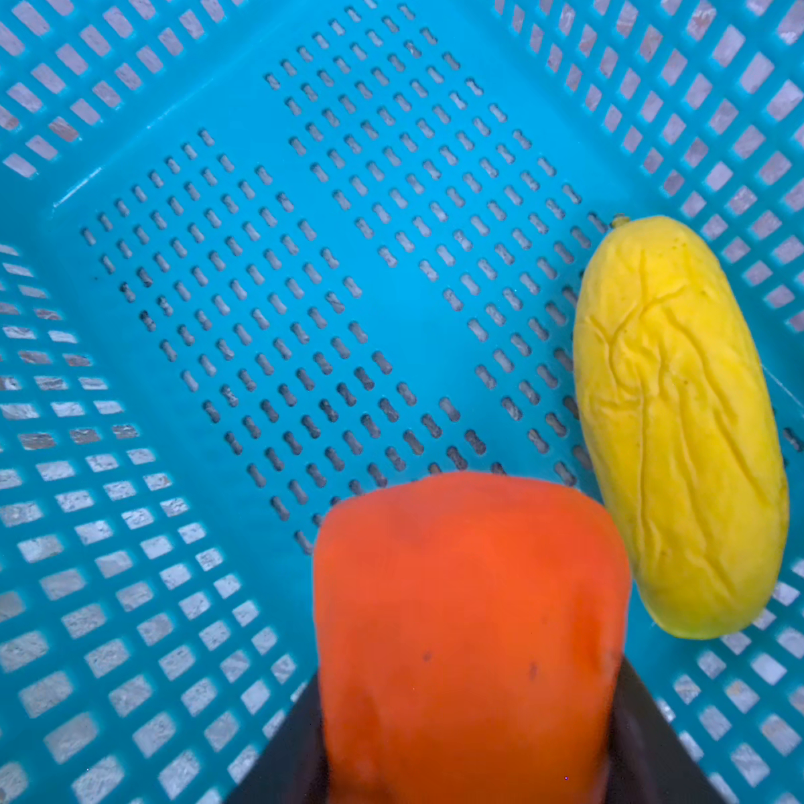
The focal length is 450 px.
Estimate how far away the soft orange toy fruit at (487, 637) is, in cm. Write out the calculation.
Physical size ≈ 4.7 cm
Edges: (316, 637), (624, 637)
Apparent size = 624 − 316 = 308 px
Distance from the camera = focal length × physical size / apparent size = 450 × 4.7 / 308 = 6.9 cm
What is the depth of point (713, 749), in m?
0.128
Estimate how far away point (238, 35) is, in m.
0.191
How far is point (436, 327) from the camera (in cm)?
17.8
